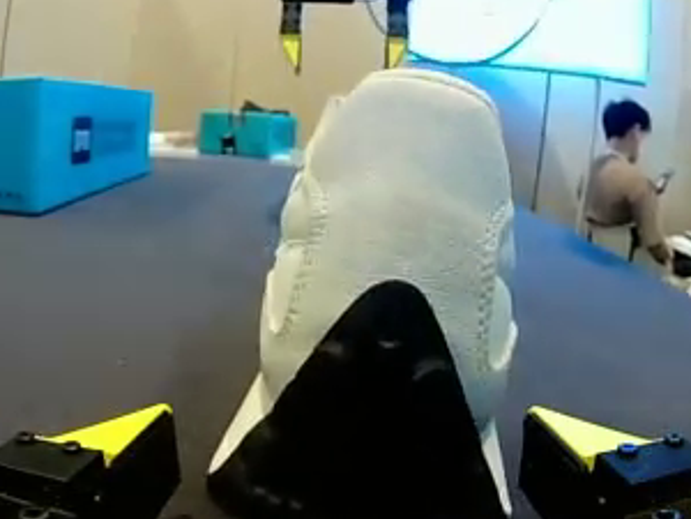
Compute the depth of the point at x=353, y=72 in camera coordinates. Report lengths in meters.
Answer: 2.337 m.
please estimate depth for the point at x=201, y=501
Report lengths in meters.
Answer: 0.131 m.
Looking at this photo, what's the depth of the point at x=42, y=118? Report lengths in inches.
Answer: 16.0 in.
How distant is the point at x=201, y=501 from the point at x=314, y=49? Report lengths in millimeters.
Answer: 2486 mm.
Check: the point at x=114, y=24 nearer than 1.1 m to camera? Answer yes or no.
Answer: No.
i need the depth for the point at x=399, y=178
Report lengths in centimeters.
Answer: 10.2 cm.
